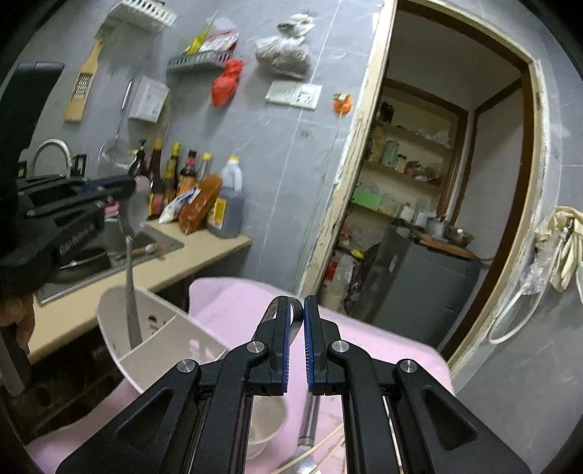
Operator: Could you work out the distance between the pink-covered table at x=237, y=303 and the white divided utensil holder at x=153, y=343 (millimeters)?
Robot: 219 millimeters.
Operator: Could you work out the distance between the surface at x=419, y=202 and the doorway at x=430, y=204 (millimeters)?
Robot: 109 millimeters.
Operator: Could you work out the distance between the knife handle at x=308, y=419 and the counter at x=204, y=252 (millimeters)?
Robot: 471 millimeters.
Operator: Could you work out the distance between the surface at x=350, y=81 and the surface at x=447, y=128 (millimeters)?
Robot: 1662 millimeters.
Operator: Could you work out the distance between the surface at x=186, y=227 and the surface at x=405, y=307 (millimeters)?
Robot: 1043 millimeters.
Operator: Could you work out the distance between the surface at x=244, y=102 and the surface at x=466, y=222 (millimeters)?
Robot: 1527 millimeters.
